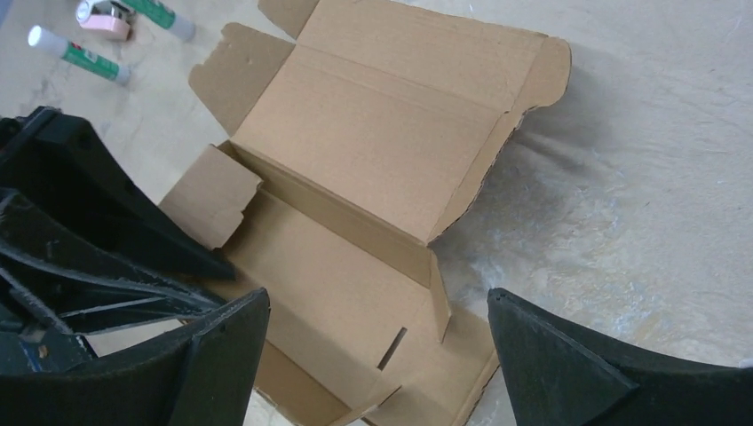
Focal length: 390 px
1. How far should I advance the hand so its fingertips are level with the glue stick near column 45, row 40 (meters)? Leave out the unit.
0.279
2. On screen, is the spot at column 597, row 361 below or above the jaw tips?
below
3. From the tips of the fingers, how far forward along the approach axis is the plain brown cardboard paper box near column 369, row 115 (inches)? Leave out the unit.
4.6
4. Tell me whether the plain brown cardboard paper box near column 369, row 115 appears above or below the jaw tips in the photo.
above
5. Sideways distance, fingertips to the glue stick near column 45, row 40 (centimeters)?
31.0 left
